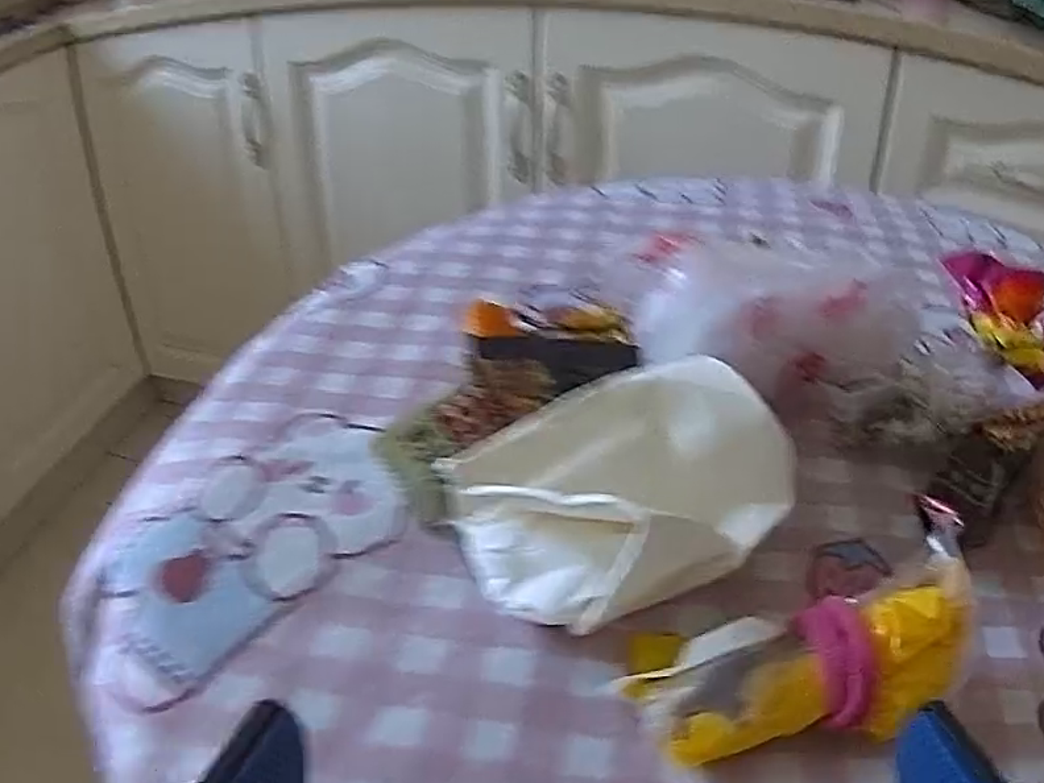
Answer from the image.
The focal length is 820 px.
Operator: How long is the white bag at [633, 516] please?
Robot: 9.7 cm
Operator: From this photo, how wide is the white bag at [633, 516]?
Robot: 6.4 cm
